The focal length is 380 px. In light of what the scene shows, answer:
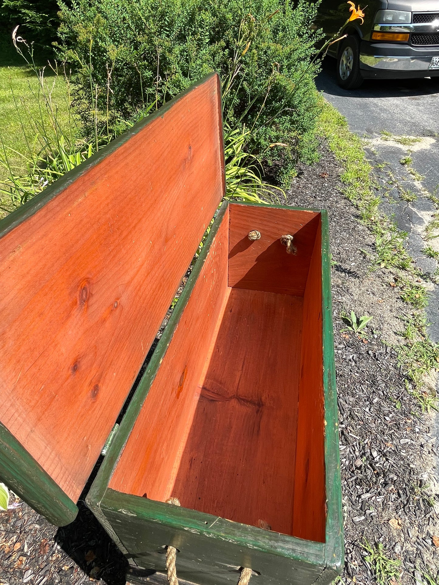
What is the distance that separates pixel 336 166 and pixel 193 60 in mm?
1778

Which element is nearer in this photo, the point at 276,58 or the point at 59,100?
the point at 276,58

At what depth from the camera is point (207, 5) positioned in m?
2.91

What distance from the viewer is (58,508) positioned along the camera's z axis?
70cm

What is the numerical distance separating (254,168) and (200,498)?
2935 millimetres

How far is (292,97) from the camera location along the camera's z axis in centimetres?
291

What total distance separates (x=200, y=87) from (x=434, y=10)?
452cm

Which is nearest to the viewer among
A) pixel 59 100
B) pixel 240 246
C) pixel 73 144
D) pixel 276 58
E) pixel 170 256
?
pixel 170 256

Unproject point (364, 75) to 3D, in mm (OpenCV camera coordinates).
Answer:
(2013, -3027, 5246)

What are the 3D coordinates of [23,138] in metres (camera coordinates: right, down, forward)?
(-2.13, -1.67, 4.09)

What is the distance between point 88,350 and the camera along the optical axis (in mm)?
836

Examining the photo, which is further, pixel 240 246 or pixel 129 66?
pixel 129 66

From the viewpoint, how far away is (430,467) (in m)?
1.60

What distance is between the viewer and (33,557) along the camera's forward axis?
1278 millimetres

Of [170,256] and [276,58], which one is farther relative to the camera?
[276,58]

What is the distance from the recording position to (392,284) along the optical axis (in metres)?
2.54

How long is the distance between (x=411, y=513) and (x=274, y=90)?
2847 millimetres

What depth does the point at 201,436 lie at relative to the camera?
4.84ft

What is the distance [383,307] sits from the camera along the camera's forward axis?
2367mm

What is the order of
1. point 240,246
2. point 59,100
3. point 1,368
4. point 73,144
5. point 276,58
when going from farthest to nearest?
point 59,100 → point 276,58 → point 73,144 → point 240,246 → point 1,368

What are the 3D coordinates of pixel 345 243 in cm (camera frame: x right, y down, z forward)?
(96, -38, 287)

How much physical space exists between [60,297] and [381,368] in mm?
1762

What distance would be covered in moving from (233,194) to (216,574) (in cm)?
210
